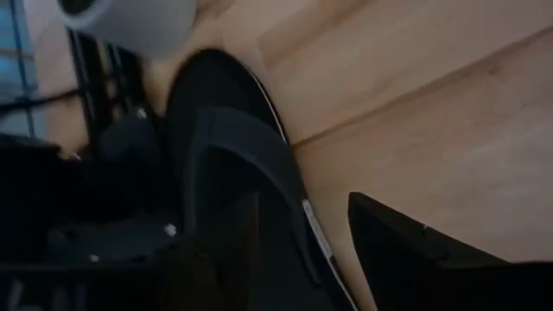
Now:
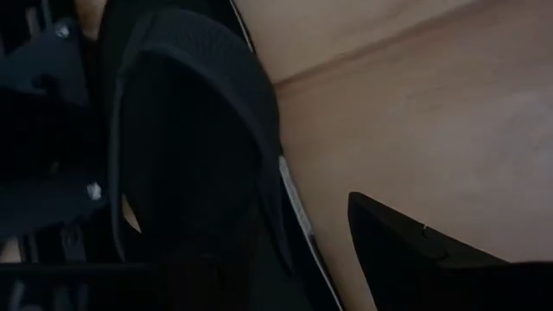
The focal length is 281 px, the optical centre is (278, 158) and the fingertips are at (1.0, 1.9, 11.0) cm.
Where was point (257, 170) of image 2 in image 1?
[290, 215]
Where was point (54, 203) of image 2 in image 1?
[140, 241]
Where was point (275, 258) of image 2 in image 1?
[306, 276]
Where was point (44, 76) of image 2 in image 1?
[131, 147]
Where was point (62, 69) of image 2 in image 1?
[143, 141]
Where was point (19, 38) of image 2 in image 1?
[107, 119]
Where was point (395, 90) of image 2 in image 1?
[389, 145]
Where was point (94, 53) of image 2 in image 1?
[163, 125]
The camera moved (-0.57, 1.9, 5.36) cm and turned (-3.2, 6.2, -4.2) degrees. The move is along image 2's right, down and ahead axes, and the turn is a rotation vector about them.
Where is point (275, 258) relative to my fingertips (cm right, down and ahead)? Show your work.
Match in image 1: (306, 276)
Lens distortion: small
With the camera's turn undone = (306, 276) rotated by (3.2, -6.2, 4.2) degrees = (267, 258)
Shift in x = 267 − 275 = -8 px, too small to triangulate
Estimated depth ≈ 14.9 cm
Right of the camera = (x − centre x) × depth / focal length = (275 − 278) × 14.9 / 281 = -0.2 cm
Down from the camera = (y − centre y) × depth / focal length = (258 − 158) × 14.9 / 281 = 5.3 cm
From the fingertips = (right, down, depth) − fingertips = (-0.2, 5.3, 14.9) − (1.0, 1.9, 11.0) = (-1.2, 3.4, 3.9) cm
Between the fingers? no
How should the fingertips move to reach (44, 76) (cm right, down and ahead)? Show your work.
Match in image 1: (131, 147)
Lens distortion: small
With the camera's turn undone = (131, 147) rotated by (3.2, -6.2, 4.2) degrees = (91, 117)
Shift in x = 91 − 44 = 47 px
Pixels from centre = 91 − 278 = -187 px
Depth = (focal length × move right − pixels from centre × move ahead) / shift = (281 × (-0.57) − (-187) × 5.36) / 47 = (-160.17 − (-1002.32)) / 47 = 842.15 / 47 = 17.9 cm
Right of the camera ≈ -15.2 cm
Down from the camera ≈ -5.3 cm
From the fingertips = (right, down, depth) − fingertips = (-15.2, -5.3, 17.9) − (1.0, 1.9, 11.0) = (-16.2, -7.2, 6.9) cm
Between the fingers? no
